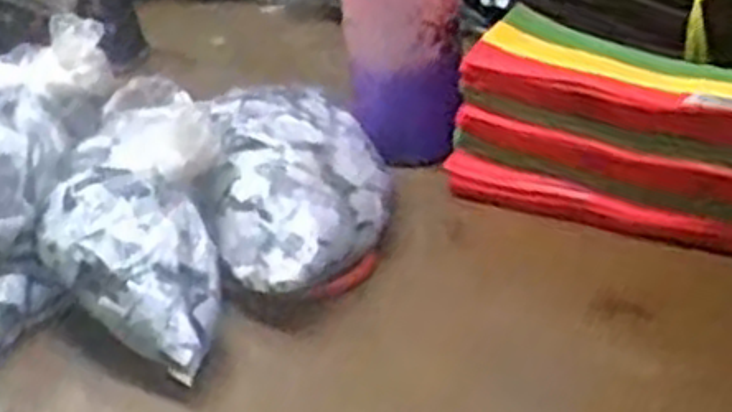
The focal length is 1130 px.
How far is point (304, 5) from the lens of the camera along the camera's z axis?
1183 mm

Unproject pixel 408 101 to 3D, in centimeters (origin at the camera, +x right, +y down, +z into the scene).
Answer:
(3.3, -8.3, 89.7)

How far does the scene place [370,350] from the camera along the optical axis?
2.545 ft

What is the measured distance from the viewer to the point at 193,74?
1.179 metres

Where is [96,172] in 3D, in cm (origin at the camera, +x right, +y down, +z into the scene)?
(-17.6, -2.2, 74.6)

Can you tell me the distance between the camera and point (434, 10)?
2.727ft

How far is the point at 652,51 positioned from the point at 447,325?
0.810 feet

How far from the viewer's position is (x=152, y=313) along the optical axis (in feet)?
2.254

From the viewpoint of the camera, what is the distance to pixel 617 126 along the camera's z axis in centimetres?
76.9

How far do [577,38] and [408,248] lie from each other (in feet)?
0.652

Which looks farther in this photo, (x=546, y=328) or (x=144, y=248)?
(x=546, y=328)

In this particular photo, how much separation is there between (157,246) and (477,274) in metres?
0.231

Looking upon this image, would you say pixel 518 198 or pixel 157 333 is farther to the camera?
pixel 518 198

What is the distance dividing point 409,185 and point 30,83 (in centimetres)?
28.2

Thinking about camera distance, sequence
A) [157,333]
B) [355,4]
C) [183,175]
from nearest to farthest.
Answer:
[157,333], [183,175], [355,4]

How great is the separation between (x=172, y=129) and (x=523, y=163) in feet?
0.835

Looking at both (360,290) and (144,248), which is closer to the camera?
(144,248)

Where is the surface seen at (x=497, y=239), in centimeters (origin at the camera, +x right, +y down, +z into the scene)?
(9.6, 2.5, 82.7)

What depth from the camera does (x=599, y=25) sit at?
2.707 ft

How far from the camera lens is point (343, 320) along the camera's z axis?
0.769m

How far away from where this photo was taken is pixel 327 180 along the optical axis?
78.7 cm

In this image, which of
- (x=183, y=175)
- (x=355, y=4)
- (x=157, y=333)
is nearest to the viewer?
(x=157, y=333)

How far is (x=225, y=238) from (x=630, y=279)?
28.2 cm
